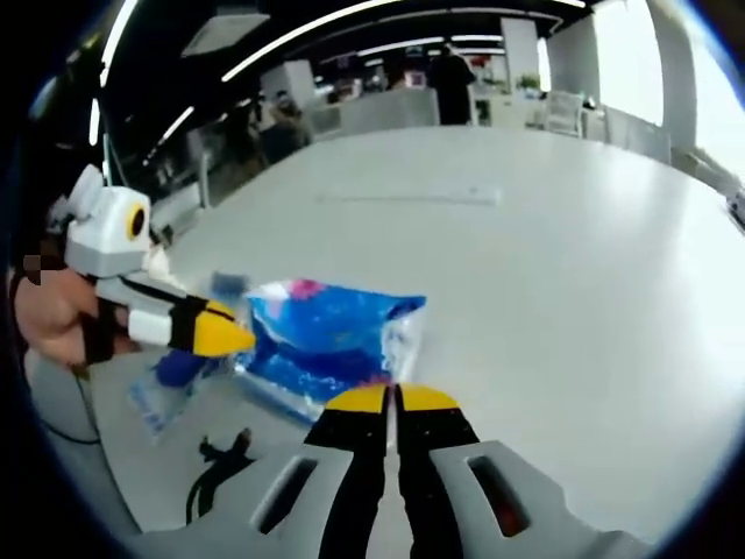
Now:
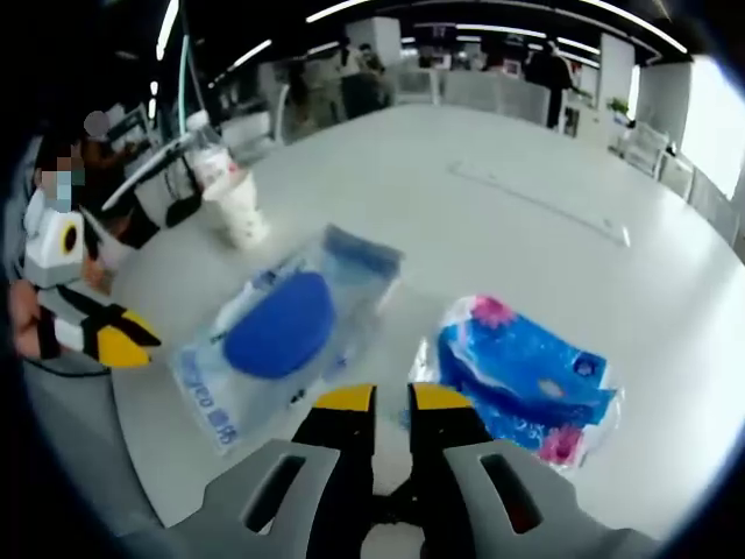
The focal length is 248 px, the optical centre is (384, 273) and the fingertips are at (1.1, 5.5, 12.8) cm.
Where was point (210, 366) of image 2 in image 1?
[147, 386]
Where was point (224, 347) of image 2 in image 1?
[157, 373]
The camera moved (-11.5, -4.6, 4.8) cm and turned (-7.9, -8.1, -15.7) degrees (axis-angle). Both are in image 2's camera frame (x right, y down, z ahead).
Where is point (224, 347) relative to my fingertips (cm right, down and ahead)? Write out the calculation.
Same point in image 1: (157, 373)
Lens distortion: large, but it mostly cancels out here
Corrected for the turn = (157, 373) rotated by (7.9, 8.1, 15.7) degrees = (208, 276)
Disparity in y = 276 - 347 = -71 px
Pixels from centre = 276 - 273 = 3 px
Depth = (focal length × move down - pixels from centre × move ahead) / disparity = (248 × (-4.6) - 3 × 4.8) / (-71) = (-1140.8 - 14.4) / (-71) = -1155.2 / (-71) = 16.3 cm
Right of the camera ≈ -13.0 cm
Down from the camera ≈ 5.9 cm
From the fingertips = (right, down, depth) - fingertips = (-13.0, 5.9, 16.3) - (1.1, 5.5, 12.8) = (-14.1, 0.4, 3.5) cm
Is that point where the fingertips would close? no
